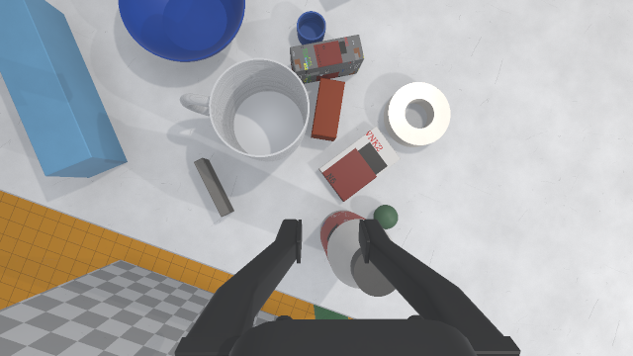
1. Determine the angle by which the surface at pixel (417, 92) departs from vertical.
roughly 90°
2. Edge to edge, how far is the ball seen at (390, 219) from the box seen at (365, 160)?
roughly 0.026 m
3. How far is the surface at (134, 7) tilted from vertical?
roughly 31°
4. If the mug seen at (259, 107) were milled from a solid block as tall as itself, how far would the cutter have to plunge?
roughly 0.081 m
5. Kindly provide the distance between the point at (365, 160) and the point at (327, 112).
roughly 0.066 m
